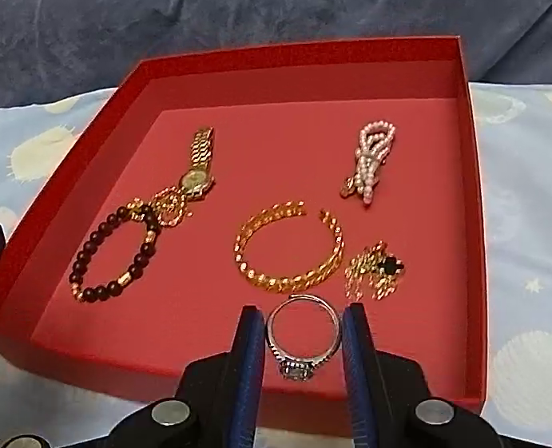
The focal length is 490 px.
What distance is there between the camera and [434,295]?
0.225 meters

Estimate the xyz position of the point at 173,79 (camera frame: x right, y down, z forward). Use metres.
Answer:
(-0.080, -0.111, 0.365)

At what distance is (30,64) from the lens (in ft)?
3.054

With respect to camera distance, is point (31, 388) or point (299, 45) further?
point (299, 45)

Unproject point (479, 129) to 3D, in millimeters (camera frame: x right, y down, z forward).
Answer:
(132, -60, 296)

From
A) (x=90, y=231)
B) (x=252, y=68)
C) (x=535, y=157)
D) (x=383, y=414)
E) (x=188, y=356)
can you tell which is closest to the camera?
(x=383, y=414)

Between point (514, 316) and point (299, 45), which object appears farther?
point (299, 45)

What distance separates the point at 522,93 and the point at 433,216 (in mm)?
145

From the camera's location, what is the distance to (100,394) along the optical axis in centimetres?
22.7

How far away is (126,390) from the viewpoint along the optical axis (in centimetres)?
20.5

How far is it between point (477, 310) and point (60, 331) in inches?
8.58

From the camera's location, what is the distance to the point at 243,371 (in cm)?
9.1

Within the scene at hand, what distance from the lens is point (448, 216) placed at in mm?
254

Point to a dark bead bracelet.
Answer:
(111,254)

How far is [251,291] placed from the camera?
25.3 centimetres

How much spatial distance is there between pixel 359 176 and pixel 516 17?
55.0 centimetres

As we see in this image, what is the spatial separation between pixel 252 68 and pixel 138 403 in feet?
0.782

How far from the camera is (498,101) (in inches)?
12.19

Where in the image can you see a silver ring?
(303, 340)
